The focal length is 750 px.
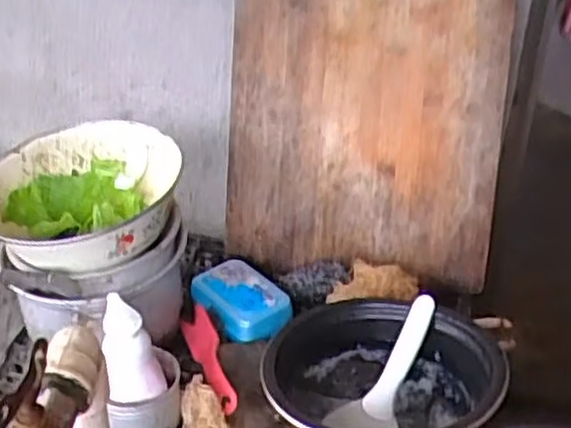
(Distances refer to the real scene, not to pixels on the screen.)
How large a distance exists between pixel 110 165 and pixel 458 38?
0.41 m

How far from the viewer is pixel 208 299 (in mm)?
819

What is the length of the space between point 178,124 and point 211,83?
0.09 meters

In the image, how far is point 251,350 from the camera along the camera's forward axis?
0.78 m

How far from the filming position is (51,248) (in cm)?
67.5

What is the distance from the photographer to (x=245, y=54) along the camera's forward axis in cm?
85.0

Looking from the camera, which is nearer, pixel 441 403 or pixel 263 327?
pixel 441 403

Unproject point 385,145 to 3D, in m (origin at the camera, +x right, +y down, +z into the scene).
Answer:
(0.116, -0.080, 0.874)

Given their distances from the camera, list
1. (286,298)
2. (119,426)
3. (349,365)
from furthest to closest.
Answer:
(286,298) → (349,365) → (119,426)

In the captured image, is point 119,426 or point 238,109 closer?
point 119,426

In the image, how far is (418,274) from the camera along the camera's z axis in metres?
0.88

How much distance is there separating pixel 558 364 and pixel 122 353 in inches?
32.30

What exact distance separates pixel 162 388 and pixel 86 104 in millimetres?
469

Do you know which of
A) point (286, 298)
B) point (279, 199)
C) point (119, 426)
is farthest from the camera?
point (279, 199)

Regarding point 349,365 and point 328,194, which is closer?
point 349,365

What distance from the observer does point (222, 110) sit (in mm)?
979

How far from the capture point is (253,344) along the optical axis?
784mm

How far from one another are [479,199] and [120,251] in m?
0.42

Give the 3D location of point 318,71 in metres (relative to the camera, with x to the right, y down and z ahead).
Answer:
(0.038, -0.163, 0.856)

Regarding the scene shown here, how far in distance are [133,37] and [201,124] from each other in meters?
0.15

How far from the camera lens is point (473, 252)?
884 mm

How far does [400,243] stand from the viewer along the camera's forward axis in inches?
34.84

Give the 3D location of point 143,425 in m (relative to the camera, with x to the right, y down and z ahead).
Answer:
(-0.128, 0.191, 0.672)
